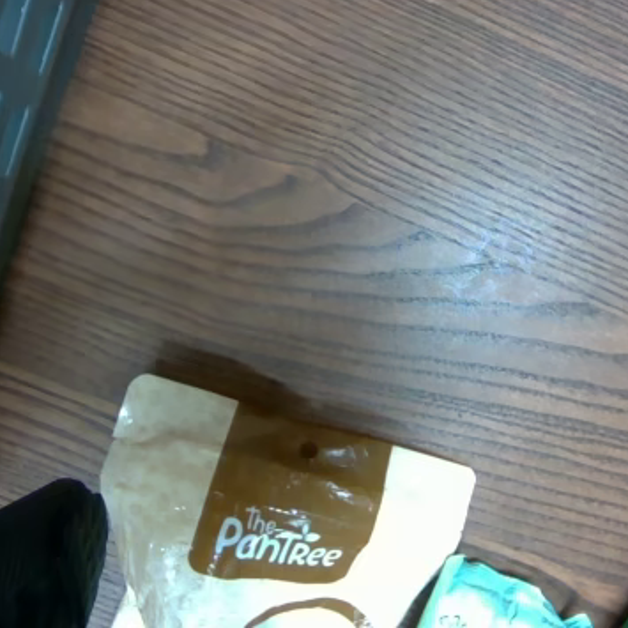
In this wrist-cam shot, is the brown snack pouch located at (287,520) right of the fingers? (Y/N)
N
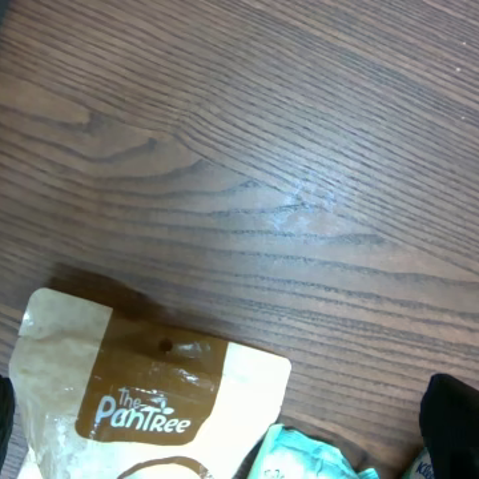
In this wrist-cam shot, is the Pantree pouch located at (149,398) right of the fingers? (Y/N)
N
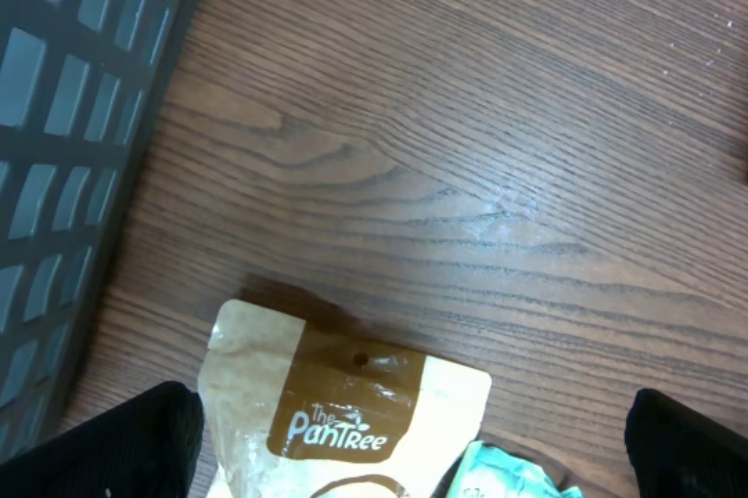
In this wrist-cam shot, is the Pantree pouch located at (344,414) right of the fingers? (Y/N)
N
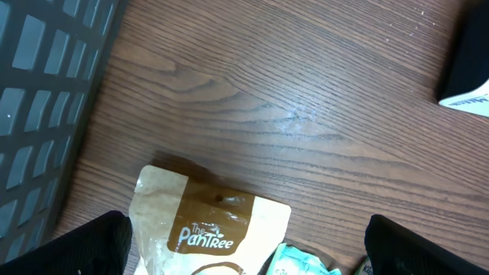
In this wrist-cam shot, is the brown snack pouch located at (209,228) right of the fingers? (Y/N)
N
